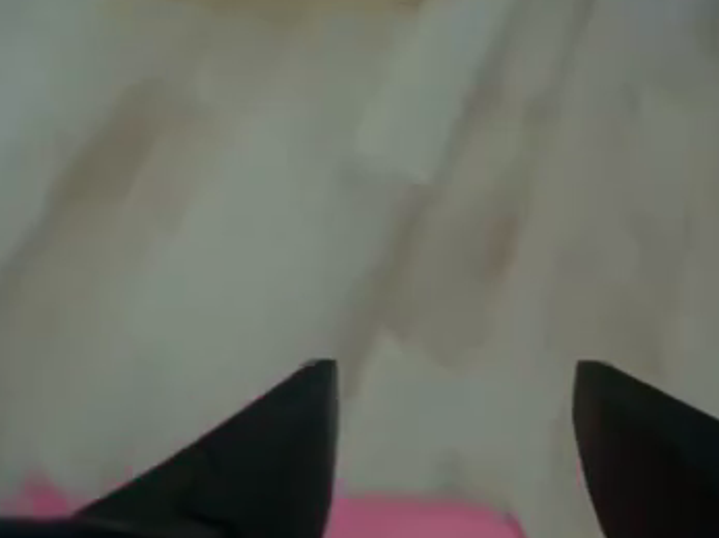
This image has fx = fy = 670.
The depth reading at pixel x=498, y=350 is 30.1 centimetres.
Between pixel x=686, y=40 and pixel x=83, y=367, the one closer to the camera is pixel x=83, y=367.
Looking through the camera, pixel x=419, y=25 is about 36.2 centimetres away.
